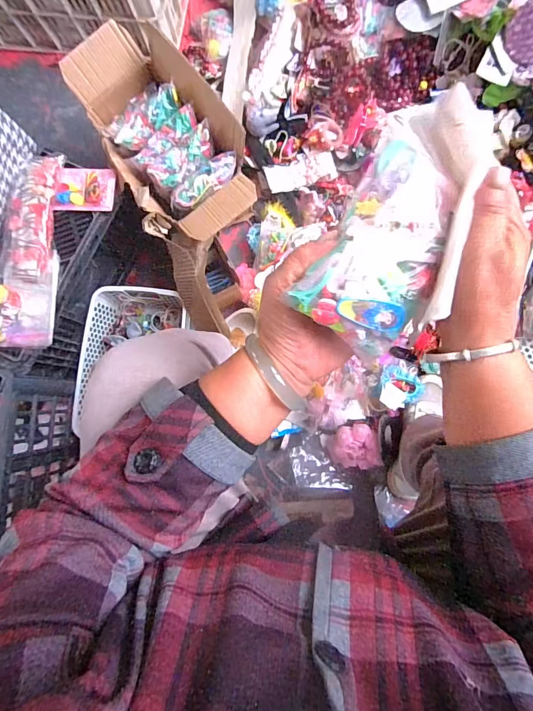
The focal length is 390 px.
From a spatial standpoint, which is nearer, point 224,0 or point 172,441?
point 172,441

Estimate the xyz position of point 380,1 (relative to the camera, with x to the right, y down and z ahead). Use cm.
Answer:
(23.2, -72.0, 76.9)

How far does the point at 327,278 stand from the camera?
26.0 cm

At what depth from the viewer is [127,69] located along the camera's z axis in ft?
2.330

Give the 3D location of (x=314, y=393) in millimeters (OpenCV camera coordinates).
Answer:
(86, 67, 700)

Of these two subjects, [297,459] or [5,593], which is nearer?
[5,593]

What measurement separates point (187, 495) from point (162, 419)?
60 millimetres

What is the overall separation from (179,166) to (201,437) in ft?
1.800

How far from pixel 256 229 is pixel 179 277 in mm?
214

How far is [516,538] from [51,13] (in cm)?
123.4

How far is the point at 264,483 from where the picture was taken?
802 millimetres

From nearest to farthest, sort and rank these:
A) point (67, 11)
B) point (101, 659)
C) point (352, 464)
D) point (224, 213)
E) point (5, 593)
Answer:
point (101, 659) → point (5, 593) → point (224, 213) → point (352, 464) → point (67, 11)

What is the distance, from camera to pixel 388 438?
764 millimetres

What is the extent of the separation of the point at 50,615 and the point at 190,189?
61.4 centimetres

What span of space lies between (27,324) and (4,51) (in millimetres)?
816

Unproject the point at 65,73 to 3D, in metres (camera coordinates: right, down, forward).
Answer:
(-0.345, -0.484, 0.664)

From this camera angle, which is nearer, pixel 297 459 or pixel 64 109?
pixel 297 459

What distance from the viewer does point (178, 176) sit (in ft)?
2.199

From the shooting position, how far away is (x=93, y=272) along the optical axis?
2.445 ft

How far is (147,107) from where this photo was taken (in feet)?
2.196

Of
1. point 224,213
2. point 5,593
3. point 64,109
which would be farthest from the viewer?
point 64,109

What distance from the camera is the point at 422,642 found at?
22.1cm

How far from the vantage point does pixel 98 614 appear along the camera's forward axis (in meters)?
0.232
